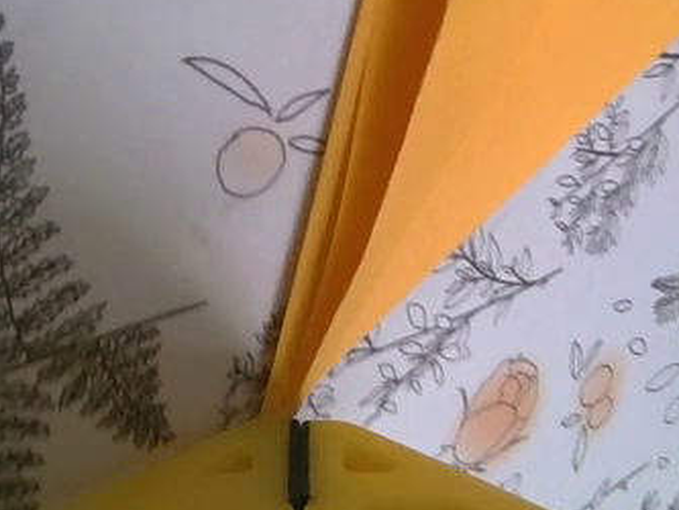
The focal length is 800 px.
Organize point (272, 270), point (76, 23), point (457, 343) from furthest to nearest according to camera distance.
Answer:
point (457, 343), point (272, 270), point (76, 23)

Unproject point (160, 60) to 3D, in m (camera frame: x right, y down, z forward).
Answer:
(-0.017, -0.019, 0.074)

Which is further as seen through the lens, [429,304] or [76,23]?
[429,304]

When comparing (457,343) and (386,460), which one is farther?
(457,343)

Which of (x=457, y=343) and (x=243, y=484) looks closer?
(x=243, y=484)

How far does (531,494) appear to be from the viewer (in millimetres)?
143

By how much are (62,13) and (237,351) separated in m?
0.043

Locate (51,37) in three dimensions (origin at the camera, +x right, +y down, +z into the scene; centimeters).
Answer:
(-2.5, -1.9, 6.7)

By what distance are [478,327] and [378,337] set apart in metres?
0.020

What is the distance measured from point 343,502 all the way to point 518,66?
2.40 inches

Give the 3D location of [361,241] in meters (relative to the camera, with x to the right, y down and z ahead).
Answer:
(0.003, -0.002, 0.097)

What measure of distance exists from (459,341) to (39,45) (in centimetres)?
7.3

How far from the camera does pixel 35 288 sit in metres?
0.074

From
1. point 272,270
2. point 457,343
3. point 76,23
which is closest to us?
point 76,23

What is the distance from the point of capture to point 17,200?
7.0 cm

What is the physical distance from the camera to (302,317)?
96mm

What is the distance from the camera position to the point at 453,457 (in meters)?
0.125

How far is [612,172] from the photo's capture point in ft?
0.420

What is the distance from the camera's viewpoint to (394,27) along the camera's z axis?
3.54 inches

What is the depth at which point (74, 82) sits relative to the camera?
7.0 cm

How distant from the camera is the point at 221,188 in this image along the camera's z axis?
0.083m

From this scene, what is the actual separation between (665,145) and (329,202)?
0.071 metres

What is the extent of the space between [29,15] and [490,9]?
5.7 cm
